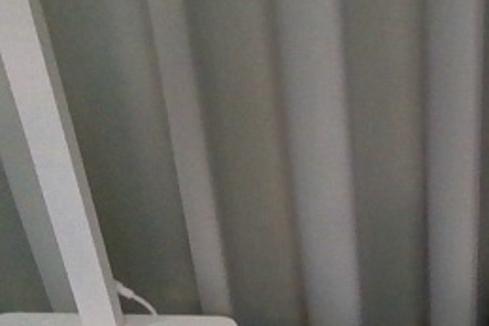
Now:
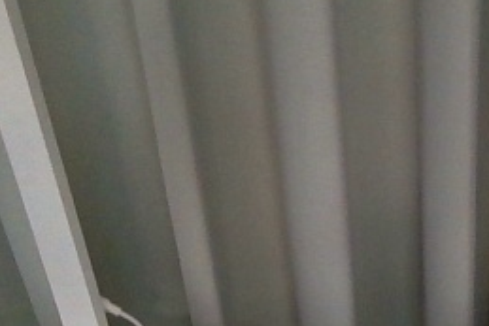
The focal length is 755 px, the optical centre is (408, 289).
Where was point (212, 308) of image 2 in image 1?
[222, 293]
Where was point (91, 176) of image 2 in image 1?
[104, 163]
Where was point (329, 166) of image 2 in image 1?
[337, 154]
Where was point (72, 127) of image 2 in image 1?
[87, 114]
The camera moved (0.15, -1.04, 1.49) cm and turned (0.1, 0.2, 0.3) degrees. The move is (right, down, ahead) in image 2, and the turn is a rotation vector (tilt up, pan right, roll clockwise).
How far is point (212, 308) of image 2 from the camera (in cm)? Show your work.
Match in image 1: (222, 293)
Lens distortion: small
With the camera's turn undone = (222, 293) rotated by (-0.1, -0.2, -0.3) degrees = (219, 295)
Parallax in y = 295 - 308 = -13 px
Pixels from centre = 295 - 289 = 6 px
Depth = (focal length * move down - pixels from centre * move ahead) / parallax = (755 * (-1.04) - 6 * 1.49) / (-13) = (-785.2 - 8.94) / (-13) = -794.14 / (-13) = 61.1 cm
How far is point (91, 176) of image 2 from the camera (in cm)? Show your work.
Match in image 1: (104, 163)
Lens distortion: small
With the camera's turn undone = (104, 163) rotated by (-0.1, -0.2, -0.3) degrees = (100, 166)
Parallax in y = 166 - 176 = -10 px
Pixels from centre = 166 - 289 = -123 px
Depth = (focal length * move down - pixels from centre * move ahead) / parallax = (755 * (-1.04) - (-123) * 1.49) / (-10) = (-785.2 - (-183.27)) / (-10) = -601.93 / (-10) = 60.2 cm
